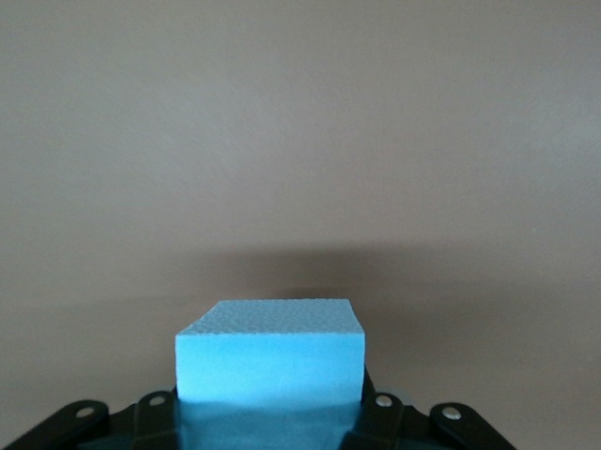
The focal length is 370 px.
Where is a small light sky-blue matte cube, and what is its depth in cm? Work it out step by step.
Location: (276, 355)
Edges: (176, 354), (363, 354)
Size in the image = 363 - 176 = 187 px
True size ≈ 5.8 cm
Distance from the camera = focal length * true size / size in the image = 370 * 5.8 / 187 = 11.5 cm
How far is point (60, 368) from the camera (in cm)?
24.7
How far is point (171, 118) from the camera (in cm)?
23.3
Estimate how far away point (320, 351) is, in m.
0.11
